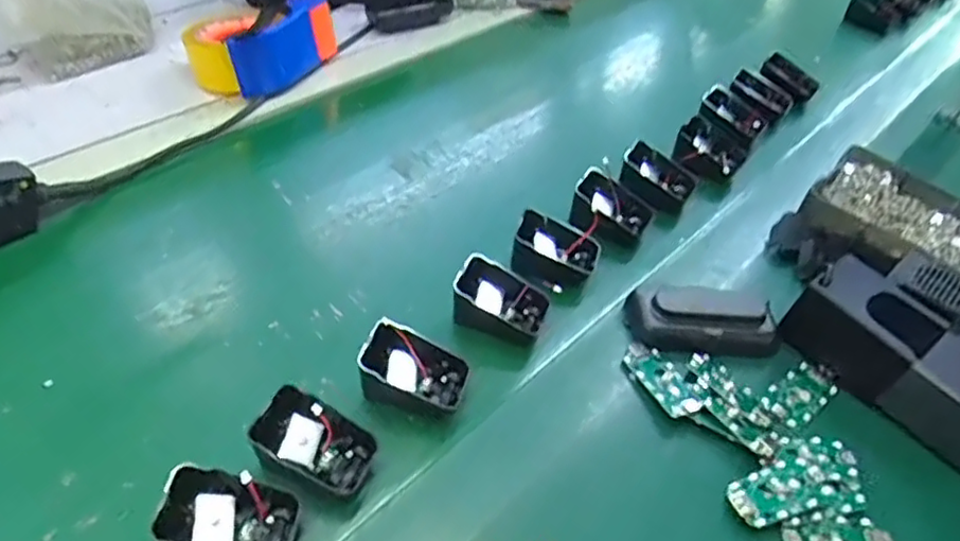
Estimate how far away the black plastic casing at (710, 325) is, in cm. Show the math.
Opposite edges: (624, 314), (777, 326)
Real span ≈ 11.2 cm
Apparent span = √((777 - 624)² + (326 - 314)²) = 153 px
Focal length ≈ 680 px
Distance from the camera = focal length · real span / apparent span = 680 · 11.2 / 153 = 49.8 cm
